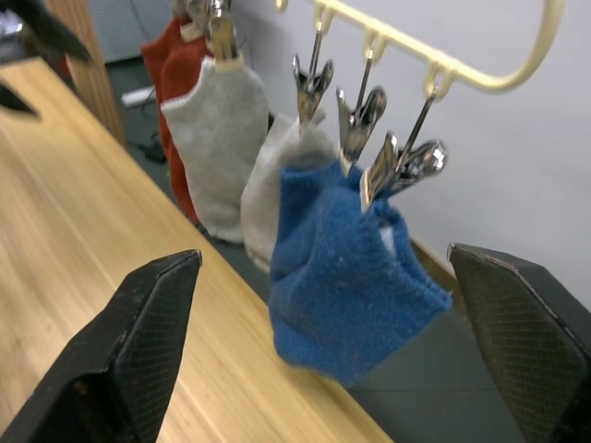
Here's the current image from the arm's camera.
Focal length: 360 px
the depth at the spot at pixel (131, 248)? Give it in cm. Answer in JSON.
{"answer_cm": 39.8}
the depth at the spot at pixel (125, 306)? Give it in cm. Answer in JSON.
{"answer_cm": 6.9}
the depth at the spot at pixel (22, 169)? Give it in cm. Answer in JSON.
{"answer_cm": 45.7}
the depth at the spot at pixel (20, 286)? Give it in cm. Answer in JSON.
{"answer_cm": 36.0}
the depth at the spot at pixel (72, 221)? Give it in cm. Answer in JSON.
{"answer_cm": 41.5}
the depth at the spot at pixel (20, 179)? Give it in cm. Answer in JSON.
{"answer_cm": 44.7}
